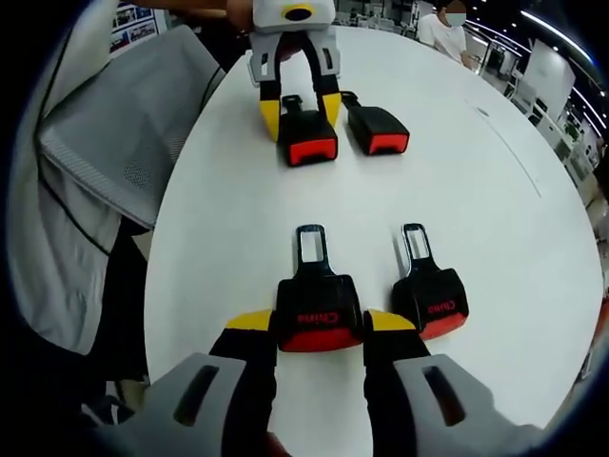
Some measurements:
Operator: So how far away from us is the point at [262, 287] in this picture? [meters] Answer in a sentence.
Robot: Along the camera's viewing axis, the point at [262, 287] is 0.140 m out.
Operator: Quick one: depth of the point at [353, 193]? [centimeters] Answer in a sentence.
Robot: The z-distance from the camera to the point at [353, 193] is 18.0 cm.
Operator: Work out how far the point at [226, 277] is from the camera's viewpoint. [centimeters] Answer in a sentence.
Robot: The distance from the camera to the point at [226, 277] is 14.2 cm.
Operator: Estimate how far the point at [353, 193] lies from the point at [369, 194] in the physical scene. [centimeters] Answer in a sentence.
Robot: The actual distance between the point at [369, 194] and the point at [353, 193] is close to 1.5 cm.
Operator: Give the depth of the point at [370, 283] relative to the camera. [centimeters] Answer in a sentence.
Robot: The point at [370, 283] appears at a camera distance of 14.1 cm.
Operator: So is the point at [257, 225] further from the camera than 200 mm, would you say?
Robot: no
